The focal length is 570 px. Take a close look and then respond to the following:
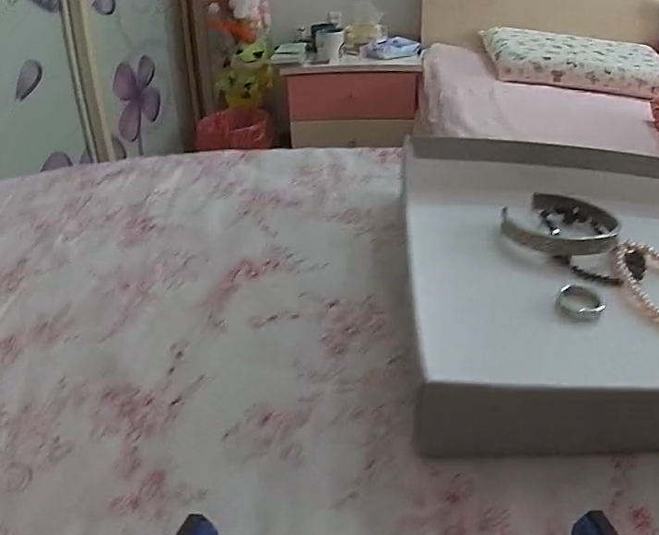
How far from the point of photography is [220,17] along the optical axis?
74.64 inches

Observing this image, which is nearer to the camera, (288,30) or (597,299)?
(597,299)

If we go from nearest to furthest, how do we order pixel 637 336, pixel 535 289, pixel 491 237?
pixel 637 336 → pixel 535 289 → pixel 491 237

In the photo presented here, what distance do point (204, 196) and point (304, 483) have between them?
229mm

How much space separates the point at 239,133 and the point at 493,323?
1.723 meters

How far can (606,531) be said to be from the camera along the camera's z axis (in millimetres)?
88

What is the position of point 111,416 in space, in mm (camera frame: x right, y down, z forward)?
(-85, 54, 201)

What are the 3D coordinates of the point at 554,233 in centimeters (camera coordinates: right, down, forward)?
(11.4, -2.0, 27.6)

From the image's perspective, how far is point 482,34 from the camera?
187.3cm

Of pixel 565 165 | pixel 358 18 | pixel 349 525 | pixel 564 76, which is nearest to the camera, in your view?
pixel 349 525

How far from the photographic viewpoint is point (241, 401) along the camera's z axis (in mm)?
204

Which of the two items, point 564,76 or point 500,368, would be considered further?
point 564,76

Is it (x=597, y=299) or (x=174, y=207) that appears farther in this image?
(x=174, y=207)

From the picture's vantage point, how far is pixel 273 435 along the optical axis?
189 mm

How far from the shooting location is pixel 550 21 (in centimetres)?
188.2

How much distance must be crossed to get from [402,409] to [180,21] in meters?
2.134

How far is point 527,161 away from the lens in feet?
1.067

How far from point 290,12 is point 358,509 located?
7.111 feet

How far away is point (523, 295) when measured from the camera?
24.8 cm

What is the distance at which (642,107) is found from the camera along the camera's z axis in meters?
1.496

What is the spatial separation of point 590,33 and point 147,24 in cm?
157.0

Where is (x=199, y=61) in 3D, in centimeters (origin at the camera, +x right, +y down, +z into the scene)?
(-52.0, -82.7, 210.3)

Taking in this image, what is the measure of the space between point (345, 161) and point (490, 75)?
146.4 centimetres
